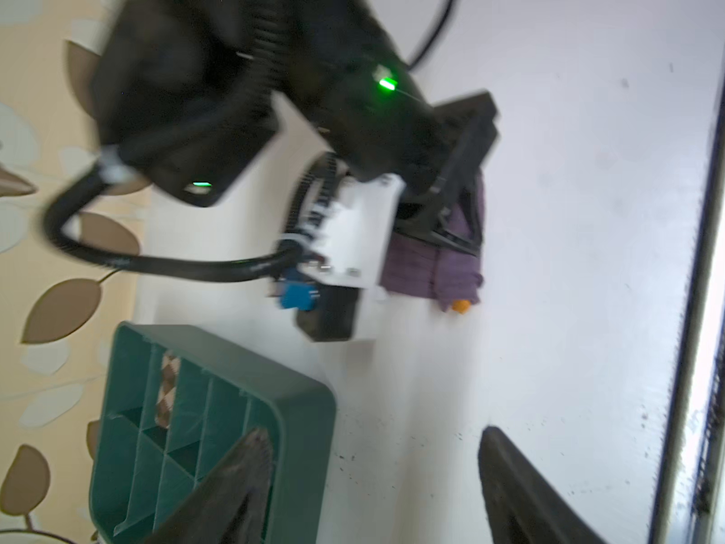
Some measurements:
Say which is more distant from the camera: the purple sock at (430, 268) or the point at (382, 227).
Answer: the purple sock at (430, 268)
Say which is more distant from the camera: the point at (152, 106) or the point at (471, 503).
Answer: the point at (471, 503)
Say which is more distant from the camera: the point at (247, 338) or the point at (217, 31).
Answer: the point at (247, 338)
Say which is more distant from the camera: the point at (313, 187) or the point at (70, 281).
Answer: the point at (70, 281)
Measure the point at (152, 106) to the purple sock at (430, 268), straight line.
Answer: about 206 mm
